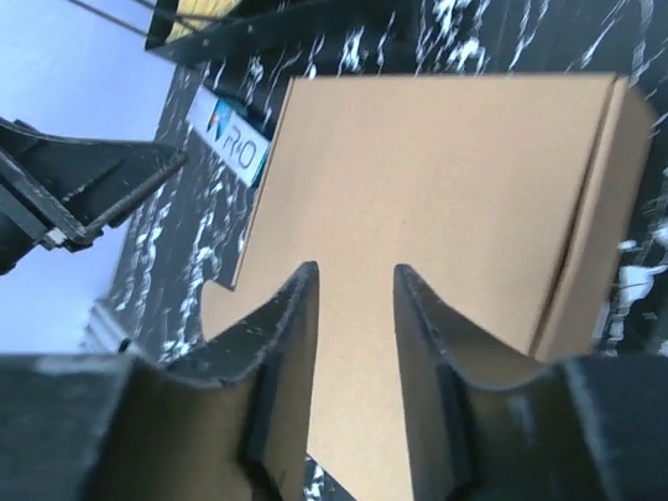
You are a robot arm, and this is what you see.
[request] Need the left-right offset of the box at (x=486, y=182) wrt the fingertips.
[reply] Right by 6.8 centimeters.
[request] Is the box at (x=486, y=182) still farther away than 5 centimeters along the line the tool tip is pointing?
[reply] Yes.
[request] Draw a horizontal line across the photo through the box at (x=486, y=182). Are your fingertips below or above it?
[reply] Below.
